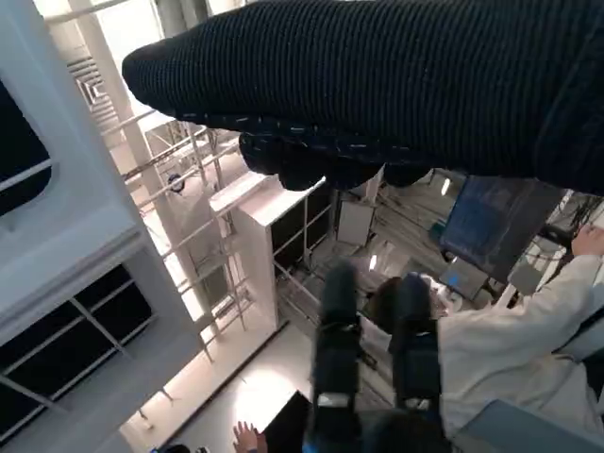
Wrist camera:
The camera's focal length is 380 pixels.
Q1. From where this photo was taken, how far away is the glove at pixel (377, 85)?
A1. Around 64 millimetres.

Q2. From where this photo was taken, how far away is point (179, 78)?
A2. Around 81 millimetres.

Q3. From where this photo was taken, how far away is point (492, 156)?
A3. Around 62 millimetres.

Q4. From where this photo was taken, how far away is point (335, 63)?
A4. Around 66 millimetres.

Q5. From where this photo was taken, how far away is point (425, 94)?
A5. Around 62 millimetres.

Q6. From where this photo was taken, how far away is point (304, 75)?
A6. Around 69 millimetres.

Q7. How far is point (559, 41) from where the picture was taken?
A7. Around 51 millimetres.

